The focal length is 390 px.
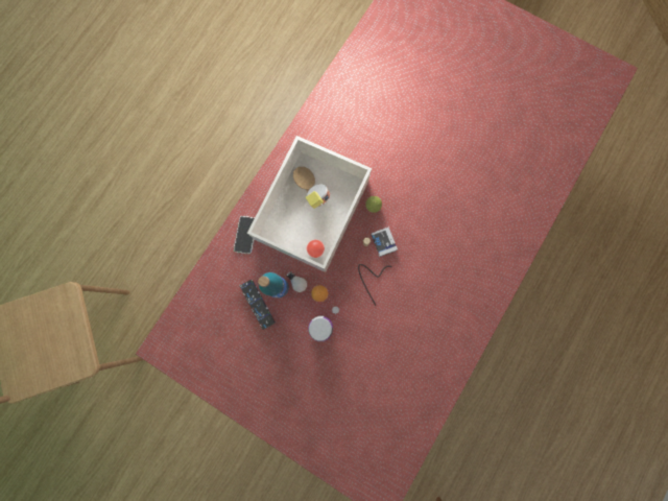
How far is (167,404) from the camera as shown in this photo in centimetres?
212.8

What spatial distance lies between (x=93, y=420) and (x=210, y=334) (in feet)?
4.062

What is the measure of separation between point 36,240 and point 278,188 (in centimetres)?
173.8

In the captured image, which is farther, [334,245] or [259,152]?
[259,152]

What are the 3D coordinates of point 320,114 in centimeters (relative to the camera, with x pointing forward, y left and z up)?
(158.1, 5.3, 54.8)

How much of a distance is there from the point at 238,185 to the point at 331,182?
0.972 m

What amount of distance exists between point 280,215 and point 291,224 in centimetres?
5.8

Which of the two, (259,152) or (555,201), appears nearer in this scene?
(555,201)

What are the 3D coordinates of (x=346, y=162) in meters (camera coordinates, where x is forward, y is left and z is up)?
(1.442, -0.044, 0.324)

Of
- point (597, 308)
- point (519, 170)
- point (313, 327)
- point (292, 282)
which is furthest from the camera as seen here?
point (597, 308)

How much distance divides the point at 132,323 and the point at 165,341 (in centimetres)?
91.5

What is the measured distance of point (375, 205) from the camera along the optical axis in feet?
4.788

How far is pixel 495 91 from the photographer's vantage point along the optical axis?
158.6cm

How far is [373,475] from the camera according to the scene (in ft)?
4.471

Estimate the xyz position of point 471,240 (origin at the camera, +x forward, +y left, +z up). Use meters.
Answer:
(1.490, -0.521, 0.038)

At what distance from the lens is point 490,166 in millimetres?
1535

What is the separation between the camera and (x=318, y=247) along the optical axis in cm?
142.7

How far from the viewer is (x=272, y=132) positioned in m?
2.372

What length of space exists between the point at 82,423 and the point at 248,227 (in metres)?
1.577

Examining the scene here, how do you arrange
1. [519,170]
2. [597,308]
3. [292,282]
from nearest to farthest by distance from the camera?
[292,282] < [519,170] < [597,308]

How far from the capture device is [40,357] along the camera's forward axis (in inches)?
67.99

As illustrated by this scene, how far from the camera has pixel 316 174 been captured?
1.537 m

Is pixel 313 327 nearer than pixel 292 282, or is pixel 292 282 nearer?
pixel 313 327
